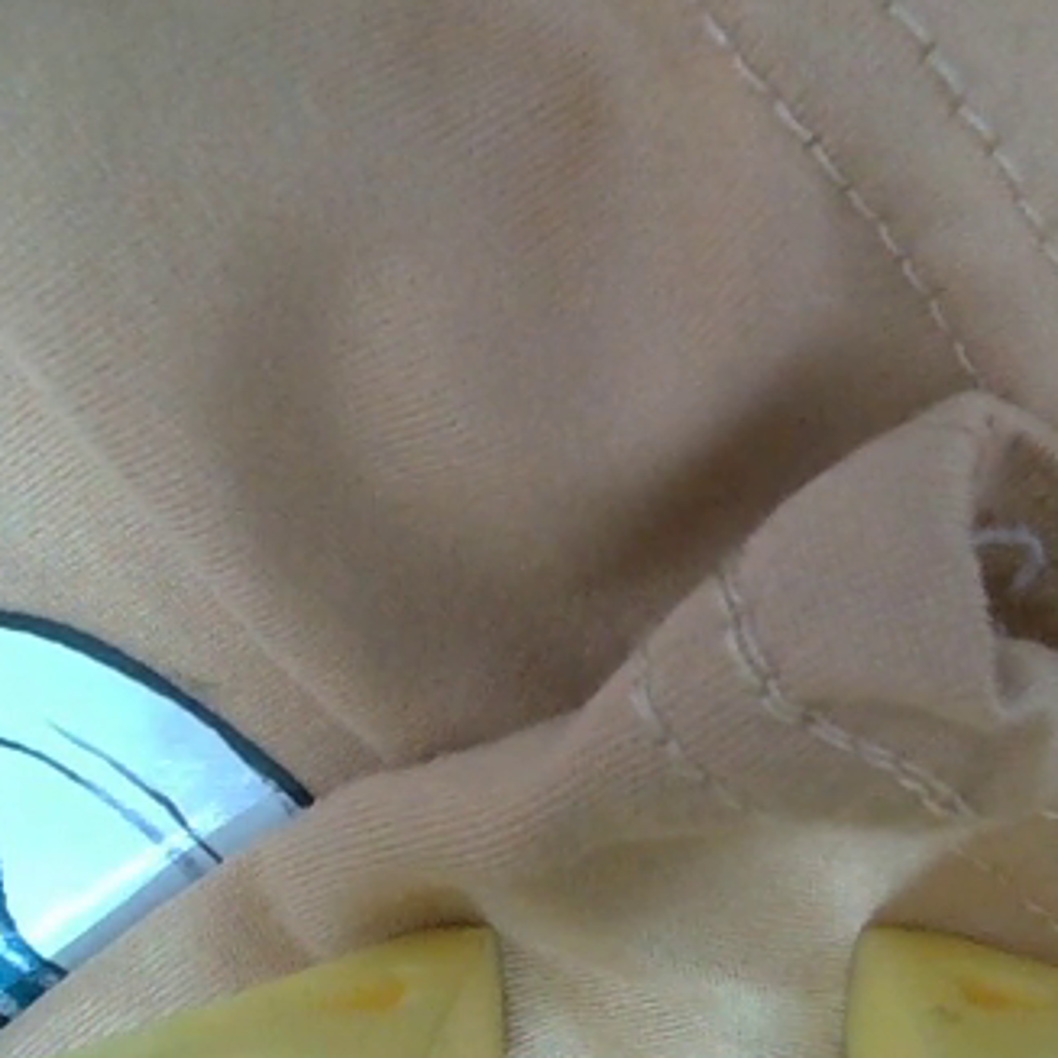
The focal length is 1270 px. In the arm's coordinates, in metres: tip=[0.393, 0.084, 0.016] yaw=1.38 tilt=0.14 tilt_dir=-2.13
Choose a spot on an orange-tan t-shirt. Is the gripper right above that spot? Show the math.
Orange-tan t-shirt: at (438, 131)
Where the gripper would land: (681, 982)
Gap right in the image ≈ -0.014 m
Gap up in the image ≈ 0.060 m
Image right, in the arm's axes = (cos(yaw), sin(yaw)) = (cos(1.38), sin(1.38)) = (0.190, 0.982)
Image up, in the arm's axes = (-sin(yaw), cos(yaw)) = (-0.982, 0.190)
Move = gap right × image right + gap up × image up = -0.014 × (0.190, 0.982) + 0.060 × (-0.982, 0.190) = (-0.062, -0.002) m
Goal = tip + move = (0.393, 0.084) + (-0.062, -0.002) = (0.331, 0.082) m
Distance to move = √((-0.062)² + (-0.002)²) = 0.062 m
Lined up (within 0.02 m)? 0.062 ≥ 0.02, so no
